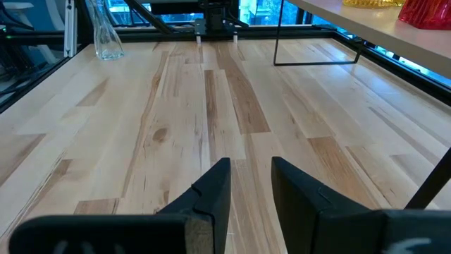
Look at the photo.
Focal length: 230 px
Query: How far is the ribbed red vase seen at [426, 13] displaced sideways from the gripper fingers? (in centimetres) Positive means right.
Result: 17.2
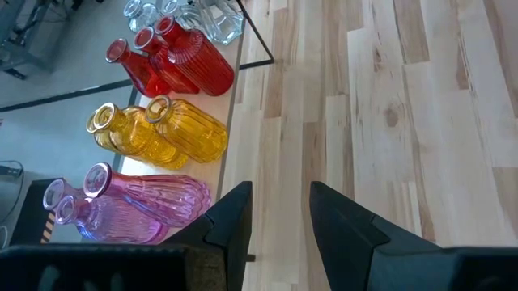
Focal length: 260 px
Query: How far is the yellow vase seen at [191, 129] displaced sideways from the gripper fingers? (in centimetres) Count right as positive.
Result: -9.3
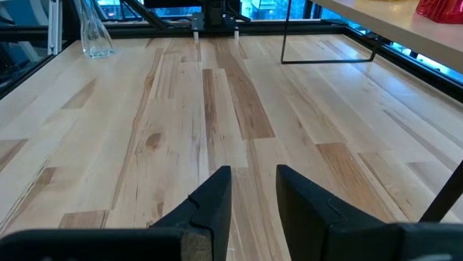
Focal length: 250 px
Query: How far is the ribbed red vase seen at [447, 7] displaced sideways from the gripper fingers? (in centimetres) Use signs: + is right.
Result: 17.1
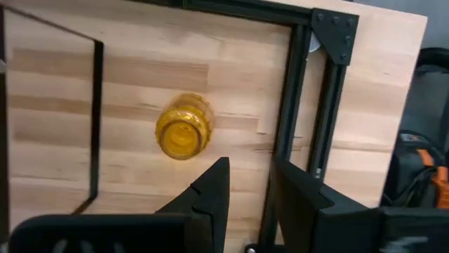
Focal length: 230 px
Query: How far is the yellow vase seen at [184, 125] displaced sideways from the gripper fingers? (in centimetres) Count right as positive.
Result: -5.2
